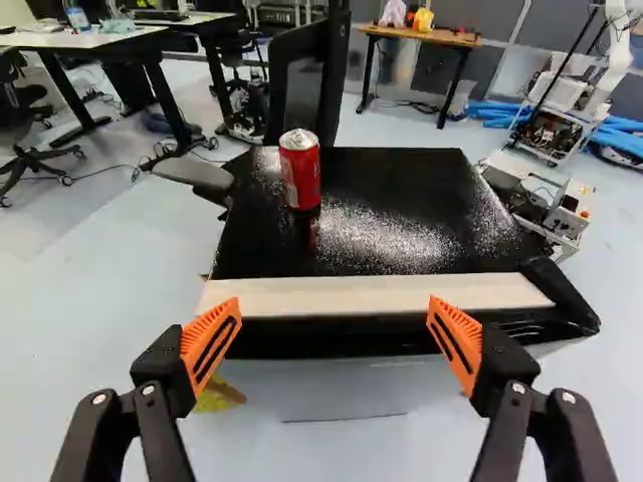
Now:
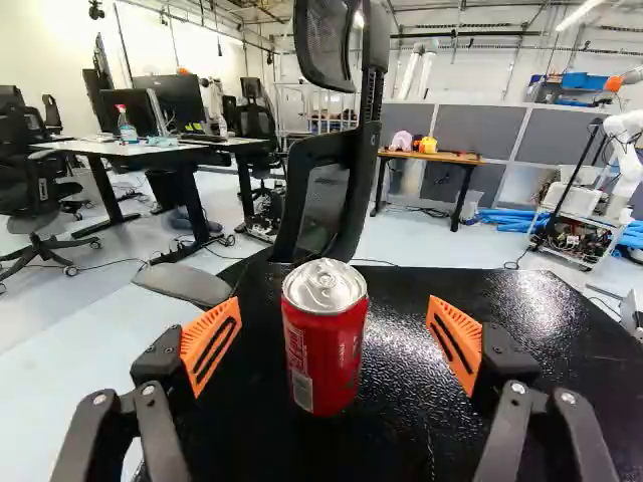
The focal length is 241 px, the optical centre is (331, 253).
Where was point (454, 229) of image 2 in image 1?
[440, 126]
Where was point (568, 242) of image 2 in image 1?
[543, 138]
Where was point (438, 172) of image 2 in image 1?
[431, 57]
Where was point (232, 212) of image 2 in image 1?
[208, 111]
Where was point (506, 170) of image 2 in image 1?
[504, 55]
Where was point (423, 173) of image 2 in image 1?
[416, 57]
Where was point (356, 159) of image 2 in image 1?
[328, 52]
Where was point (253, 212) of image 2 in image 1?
[232, 110]
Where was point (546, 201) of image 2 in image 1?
[531, 93]
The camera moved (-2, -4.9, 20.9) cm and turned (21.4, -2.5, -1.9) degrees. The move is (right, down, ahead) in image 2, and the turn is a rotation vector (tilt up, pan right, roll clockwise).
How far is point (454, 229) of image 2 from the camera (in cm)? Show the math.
Same point in image 1: (440, 126)
Lens distortion: small
Without the rotation = (440, 126) rotated by (-21.4, 2.5, 1.9) degrees = (443, 228)
Shift in x = 443 - 454 = -11 px
Pixels from centre = 443 - 331 = 112 px
Depth = (focal length * move right - pixels from centre * move ahead) / shift = (241 * (-2) - 112 * 20.9) / (-11) = (-482 - 2340.8) / (-11) = -2822.8 / (-11) = 256.6 cm
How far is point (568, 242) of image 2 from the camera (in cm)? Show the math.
Same point in image 1: (543, 138)
Lens distortion: small
Without the rotation = (543, 138) rotated by (-21.4, 2.5, 1.9) degrees = (543, 240)
Shift in x = 543 - 568 = -25 px
Pixels from centre = 543 - 331 = 212 px
Depth = (focal length * move right - pixels from centre * move ahead) / shift = (241 * (-2) - 212 * 20.9) / (-25) = (-482 - 4430.8) / (-25) = -4912.8 / (-25) = 196.5 cm
